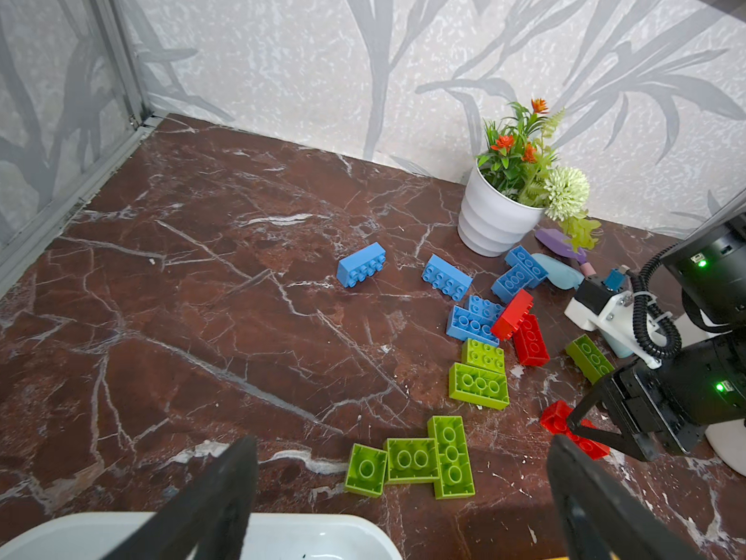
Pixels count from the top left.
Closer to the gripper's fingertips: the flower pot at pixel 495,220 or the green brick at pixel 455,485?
The green brick

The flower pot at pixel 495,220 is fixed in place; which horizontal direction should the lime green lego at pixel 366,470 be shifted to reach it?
Right

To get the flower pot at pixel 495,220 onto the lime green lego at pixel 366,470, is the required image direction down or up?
Down

